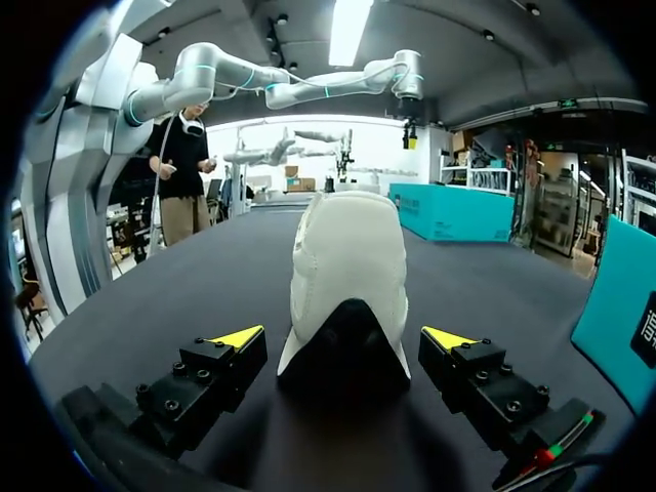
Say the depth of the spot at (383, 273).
9.7 cm

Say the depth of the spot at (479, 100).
273.8 cm

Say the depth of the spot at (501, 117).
265.6 cm

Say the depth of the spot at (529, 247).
253.5 cm

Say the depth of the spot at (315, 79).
61.9 cm

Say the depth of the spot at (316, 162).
440.3 cm

